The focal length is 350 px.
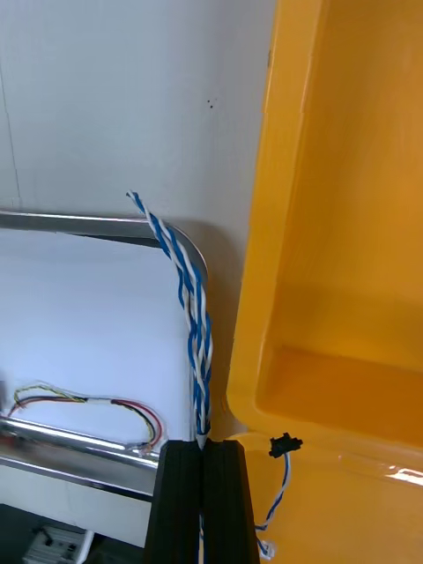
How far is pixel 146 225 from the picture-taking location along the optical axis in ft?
0.668

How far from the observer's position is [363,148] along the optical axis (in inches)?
7.55

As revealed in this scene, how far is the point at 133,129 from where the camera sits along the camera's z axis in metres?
0.218

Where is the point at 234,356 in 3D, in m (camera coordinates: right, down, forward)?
(0.016, 0.040, 0.185)

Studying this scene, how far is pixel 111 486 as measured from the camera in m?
0.314

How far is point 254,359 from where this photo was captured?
18.3cm

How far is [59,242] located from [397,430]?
9.85 inches

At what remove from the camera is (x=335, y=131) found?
19.2cm

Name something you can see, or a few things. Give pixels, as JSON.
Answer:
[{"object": "black plug", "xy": [280, 444]}]

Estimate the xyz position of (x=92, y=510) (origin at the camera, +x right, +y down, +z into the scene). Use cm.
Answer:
(-12.8, 26.4, 39.7)

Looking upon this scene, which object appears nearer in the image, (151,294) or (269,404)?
(269,404)

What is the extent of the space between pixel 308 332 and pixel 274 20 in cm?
18.1

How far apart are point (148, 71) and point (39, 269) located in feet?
0.541

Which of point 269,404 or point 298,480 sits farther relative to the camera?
point 298,480

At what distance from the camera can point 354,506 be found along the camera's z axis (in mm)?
296

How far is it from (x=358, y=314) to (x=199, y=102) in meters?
0.166

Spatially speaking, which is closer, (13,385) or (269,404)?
(269,404)

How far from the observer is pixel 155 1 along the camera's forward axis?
189 millimetres
